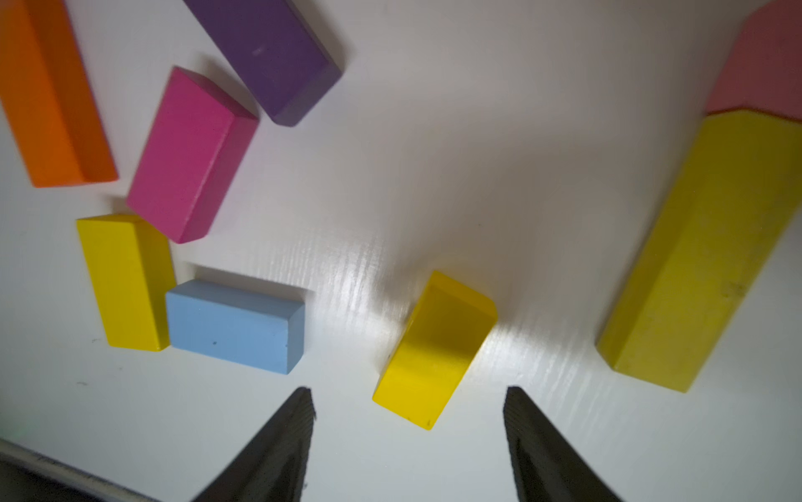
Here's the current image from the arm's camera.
The lateral move that lines the hand up with the long yellow block at (702, 248) is 10.5 cm right.
Laterally, the short yellow block at (434, 348) lies away from the gripper tips by 1.3 cm right.
In the pointing direction, the distance still to close between the jaws and the short yellow block at (434, 348) is 2.6 cm.
